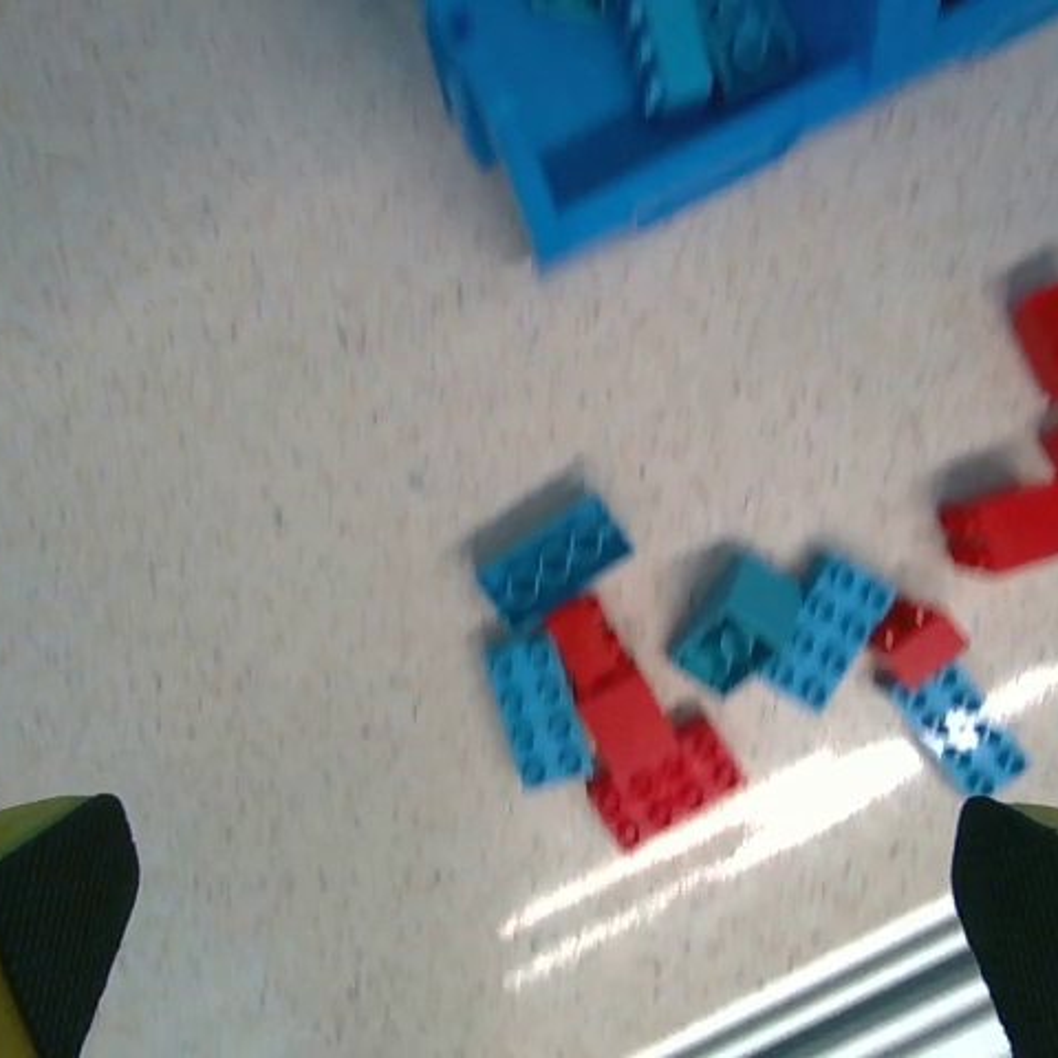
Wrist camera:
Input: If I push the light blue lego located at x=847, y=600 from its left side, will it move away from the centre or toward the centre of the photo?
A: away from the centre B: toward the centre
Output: A
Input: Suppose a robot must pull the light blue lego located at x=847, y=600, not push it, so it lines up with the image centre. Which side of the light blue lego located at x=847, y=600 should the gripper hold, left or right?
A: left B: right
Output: A
